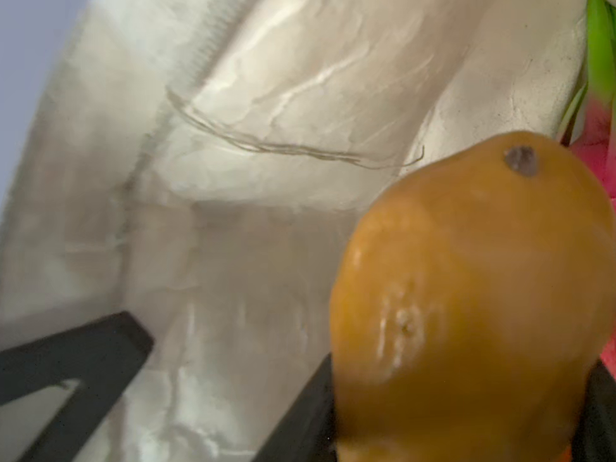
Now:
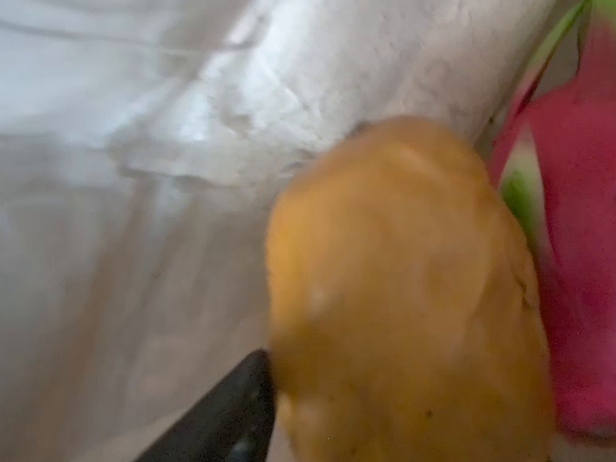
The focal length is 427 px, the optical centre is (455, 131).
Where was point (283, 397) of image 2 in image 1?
moved
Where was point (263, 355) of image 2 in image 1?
on the gripper
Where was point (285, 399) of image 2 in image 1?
moved
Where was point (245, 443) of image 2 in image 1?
on the gripper
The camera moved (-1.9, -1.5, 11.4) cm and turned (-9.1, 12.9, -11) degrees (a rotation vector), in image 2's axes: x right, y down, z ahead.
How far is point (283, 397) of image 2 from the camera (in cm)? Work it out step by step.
Same point in image 1: it moved, so can't triangulate
Depth ≈ 8.5 cm
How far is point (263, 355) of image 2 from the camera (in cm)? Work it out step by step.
Same point in image 1: it moves with the camera, so can't triangulate
Depth ≈ 8.9 cm
